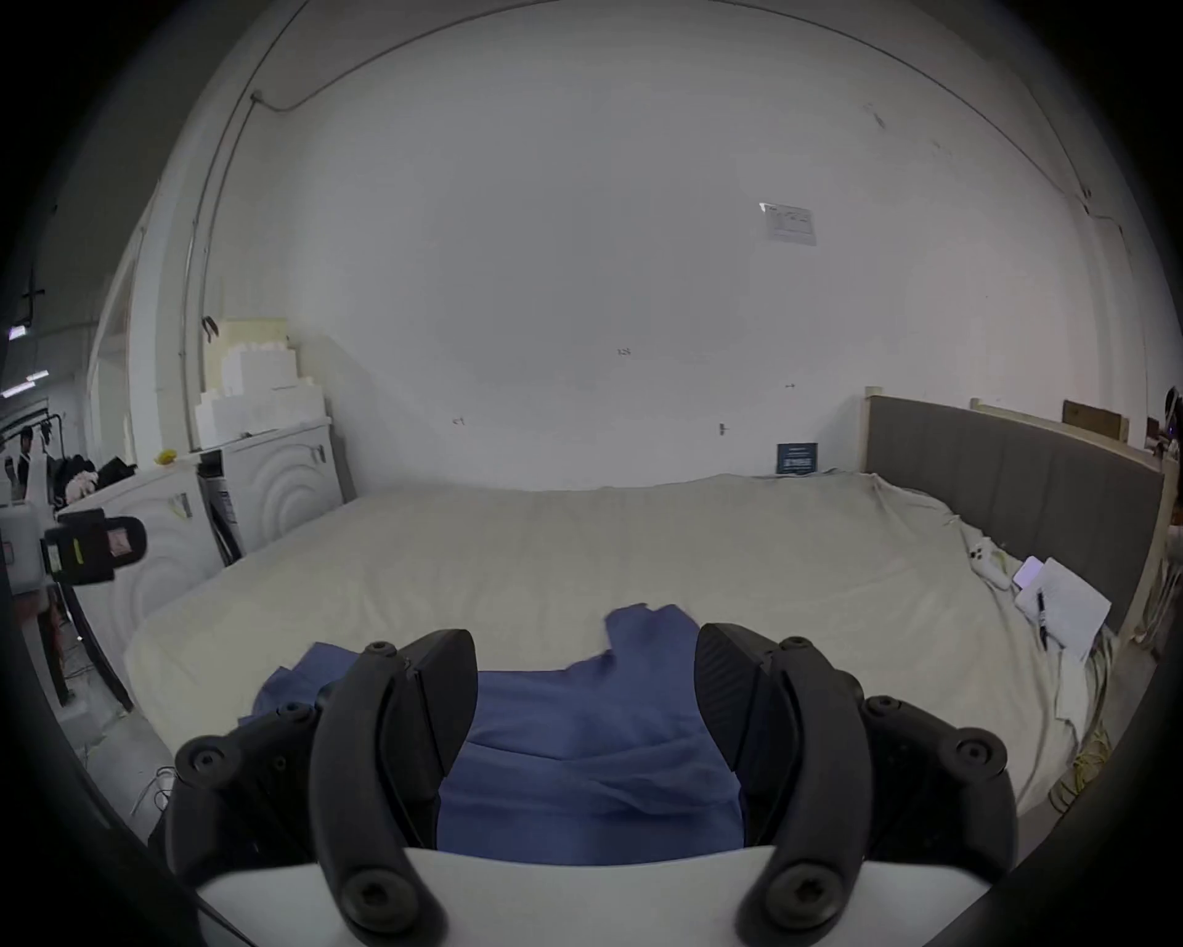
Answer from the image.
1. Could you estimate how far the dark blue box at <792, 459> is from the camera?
118.9 cm
